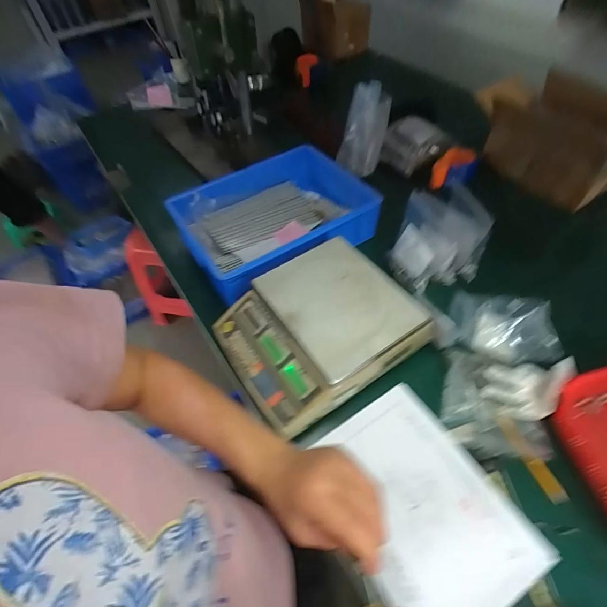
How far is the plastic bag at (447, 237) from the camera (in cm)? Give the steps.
Edge pixels: (458, 182), (418, 292)
Physical span ≈ 25.3 cm
Apparent span = √((458 - 418)² + (292 - 182)²) = 117 px
Focal length ≈ 350 px
Depth = focal length · physical span / apparent span = 350 · 25.3 / 117 = 75.7 cm
